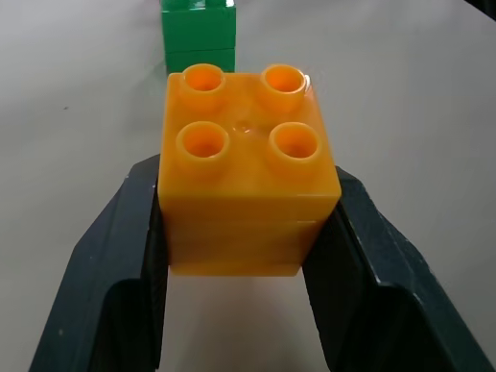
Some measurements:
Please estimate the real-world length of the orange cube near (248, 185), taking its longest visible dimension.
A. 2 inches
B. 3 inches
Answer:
A
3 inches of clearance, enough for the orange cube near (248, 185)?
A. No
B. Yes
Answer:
B
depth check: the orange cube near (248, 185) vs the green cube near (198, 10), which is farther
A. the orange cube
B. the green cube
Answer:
B
